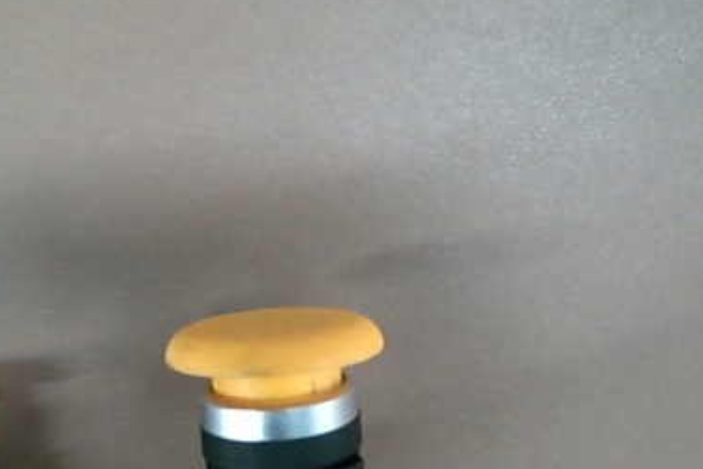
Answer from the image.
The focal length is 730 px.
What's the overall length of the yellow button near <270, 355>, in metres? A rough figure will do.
0.04m

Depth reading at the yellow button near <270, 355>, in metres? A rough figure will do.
0.12m

